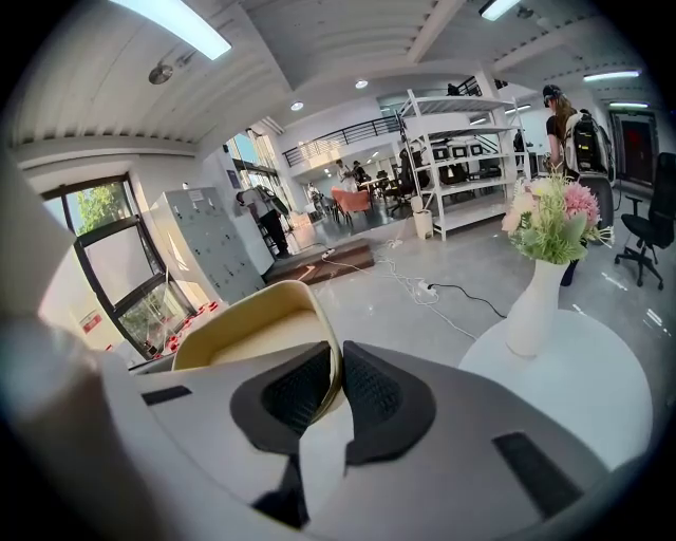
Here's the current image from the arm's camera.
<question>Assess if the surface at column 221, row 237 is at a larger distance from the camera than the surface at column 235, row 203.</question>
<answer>no</answer>
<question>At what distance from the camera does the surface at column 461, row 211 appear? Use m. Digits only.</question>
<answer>2.08</answer>
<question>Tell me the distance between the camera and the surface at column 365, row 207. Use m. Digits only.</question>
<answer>3.06</answer>
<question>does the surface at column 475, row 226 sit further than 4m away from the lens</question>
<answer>no</answer>
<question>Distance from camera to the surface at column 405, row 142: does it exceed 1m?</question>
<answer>yes</answer>
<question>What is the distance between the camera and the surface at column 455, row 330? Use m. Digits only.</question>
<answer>0.90</answer>
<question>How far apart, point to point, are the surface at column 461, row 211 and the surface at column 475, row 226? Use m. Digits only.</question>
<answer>0.32</answer>
